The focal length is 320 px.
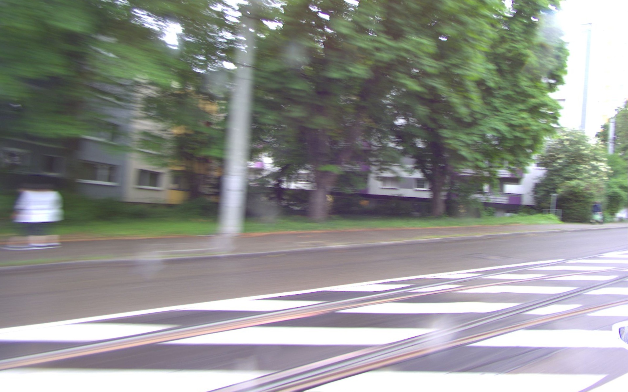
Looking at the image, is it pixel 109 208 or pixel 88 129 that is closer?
pixel 88 129

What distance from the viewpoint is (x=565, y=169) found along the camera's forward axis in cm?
2732

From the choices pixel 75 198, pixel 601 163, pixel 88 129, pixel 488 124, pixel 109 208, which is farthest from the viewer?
pixel 601 163

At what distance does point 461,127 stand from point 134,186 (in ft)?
75.5

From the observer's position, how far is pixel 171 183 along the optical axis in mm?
27576

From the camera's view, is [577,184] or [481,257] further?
[577,184]

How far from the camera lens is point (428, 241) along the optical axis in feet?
38.6

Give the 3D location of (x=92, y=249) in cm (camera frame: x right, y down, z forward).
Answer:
(-537, 117, 771)

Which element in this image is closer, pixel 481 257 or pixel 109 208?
pixel 481 257

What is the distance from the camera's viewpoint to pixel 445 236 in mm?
13170

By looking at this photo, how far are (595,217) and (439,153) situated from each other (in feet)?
42.3

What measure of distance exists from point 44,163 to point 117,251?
15737mm

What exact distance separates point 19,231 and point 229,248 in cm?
595

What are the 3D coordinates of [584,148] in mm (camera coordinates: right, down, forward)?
(22036, -3905, 26417)

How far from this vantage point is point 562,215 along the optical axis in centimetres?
2546

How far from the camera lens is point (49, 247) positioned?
302 inches

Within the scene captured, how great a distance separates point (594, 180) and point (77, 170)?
32890 mm

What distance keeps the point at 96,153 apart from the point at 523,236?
2498 centimetres

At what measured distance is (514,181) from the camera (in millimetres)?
33999

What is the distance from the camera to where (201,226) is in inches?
446

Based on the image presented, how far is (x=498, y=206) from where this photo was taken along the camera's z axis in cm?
3409

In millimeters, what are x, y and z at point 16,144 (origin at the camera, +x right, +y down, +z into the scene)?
(-15996, -2775, 17165)

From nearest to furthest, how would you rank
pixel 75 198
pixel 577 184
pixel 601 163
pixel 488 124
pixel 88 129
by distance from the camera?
pixel 88 129 < pixel 75 198 < pixel 488 124 < pixel 577 184 < pixel 601 163
